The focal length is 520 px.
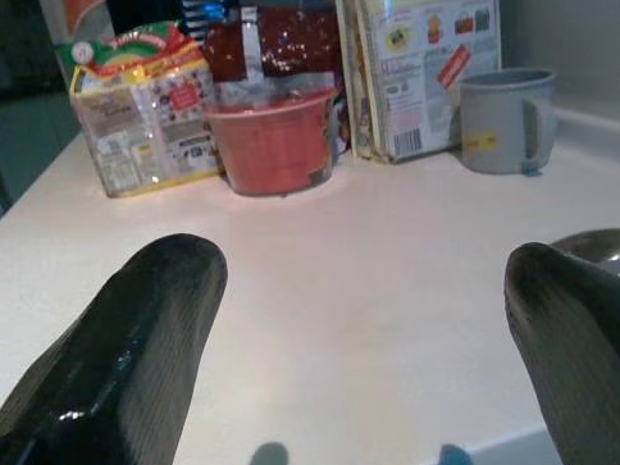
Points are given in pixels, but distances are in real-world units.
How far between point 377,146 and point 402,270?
0.224 meters

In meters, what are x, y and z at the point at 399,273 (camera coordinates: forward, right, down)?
(0.329, 0.056, 0.026)

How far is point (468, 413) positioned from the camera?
21.7 centimetres

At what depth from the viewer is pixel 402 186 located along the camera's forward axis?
46.6 cm

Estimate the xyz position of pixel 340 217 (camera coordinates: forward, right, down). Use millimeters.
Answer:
(428, 25, -13)

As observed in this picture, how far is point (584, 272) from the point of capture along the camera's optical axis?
0.081 metres

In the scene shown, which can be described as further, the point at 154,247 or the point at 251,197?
the point at 251,197

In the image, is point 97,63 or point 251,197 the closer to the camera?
point 251,197

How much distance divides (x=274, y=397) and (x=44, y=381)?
190 millimetres

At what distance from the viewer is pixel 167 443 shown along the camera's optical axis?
79 mm

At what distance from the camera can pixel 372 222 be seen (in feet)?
1.336

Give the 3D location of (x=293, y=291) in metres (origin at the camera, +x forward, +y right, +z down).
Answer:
(0.329, -0.010, 0.037)

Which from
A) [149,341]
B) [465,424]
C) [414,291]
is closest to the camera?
[149,341]

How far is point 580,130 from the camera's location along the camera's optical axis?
1.511 feet

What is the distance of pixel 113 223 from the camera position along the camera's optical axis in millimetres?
491

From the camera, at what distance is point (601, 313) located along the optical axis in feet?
0.234

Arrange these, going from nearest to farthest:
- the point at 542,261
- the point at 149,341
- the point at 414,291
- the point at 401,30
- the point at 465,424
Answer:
the point at 149,341, the point at 542,261, the point at 465,424, the point at 414,291, the point at 401,30

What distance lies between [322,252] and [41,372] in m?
0.311

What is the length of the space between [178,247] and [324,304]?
0.732 ft

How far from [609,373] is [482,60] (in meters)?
0.493

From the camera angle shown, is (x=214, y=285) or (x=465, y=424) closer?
(x=214, y=285)

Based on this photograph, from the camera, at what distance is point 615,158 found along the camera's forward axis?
42.7 centimetres

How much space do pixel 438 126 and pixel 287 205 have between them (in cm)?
17.6
